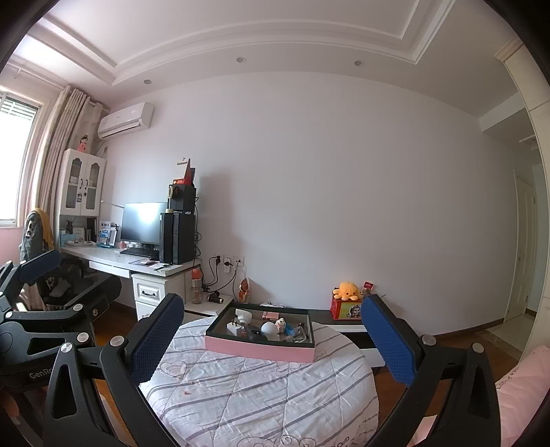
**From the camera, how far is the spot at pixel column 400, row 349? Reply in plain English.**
Approximately 7 cm.

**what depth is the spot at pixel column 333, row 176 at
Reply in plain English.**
I'd estimate 159 cm.

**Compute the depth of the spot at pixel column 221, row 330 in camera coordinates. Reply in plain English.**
Its depth is about 56 cm.

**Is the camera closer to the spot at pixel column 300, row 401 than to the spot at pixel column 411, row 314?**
Yes

